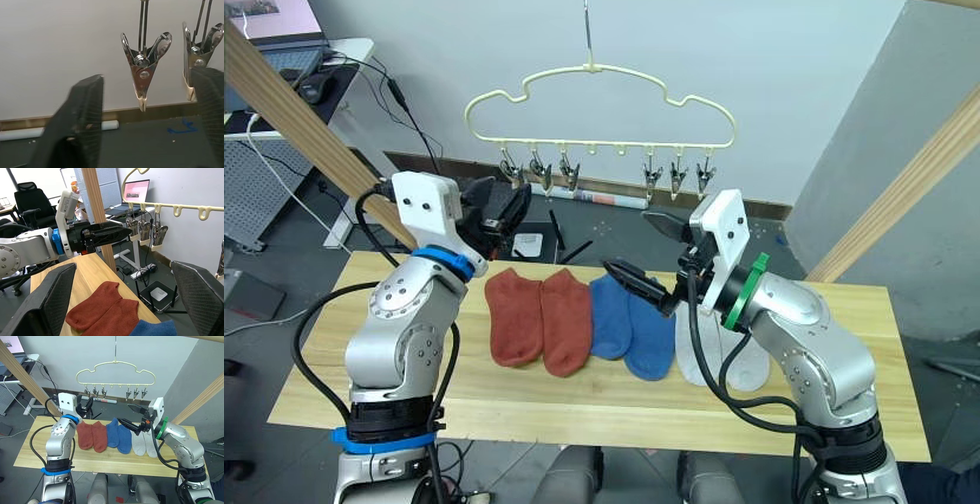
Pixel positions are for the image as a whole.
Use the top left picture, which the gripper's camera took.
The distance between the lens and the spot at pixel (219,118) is 72 millimetres.
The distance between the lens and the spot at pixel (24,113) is 1048 millimetres.
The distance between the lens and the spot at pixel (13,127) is 1084 millimetres.
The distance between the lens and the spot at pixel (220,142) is 74 millimetres.
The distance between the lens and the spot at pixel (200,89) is 89 millimetres.
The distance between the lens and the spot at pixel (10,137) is 1061 millimetres.
